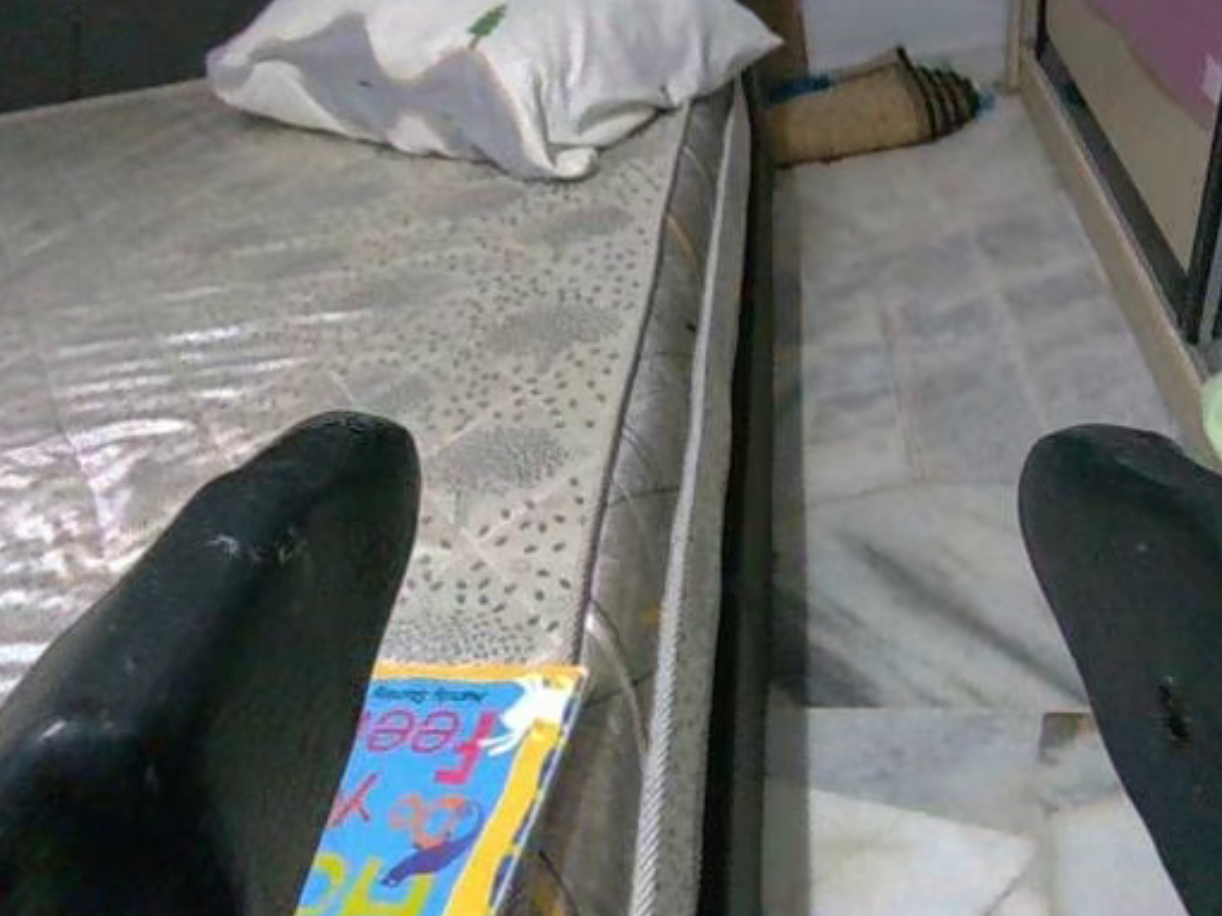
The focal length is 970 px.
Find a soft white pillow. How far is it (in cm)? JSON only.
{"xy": [489, 49], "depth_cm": 93.3}
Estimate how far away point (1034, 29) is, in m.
1.57
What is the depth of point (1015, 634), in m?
0.91
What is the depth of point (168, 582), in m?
0.07
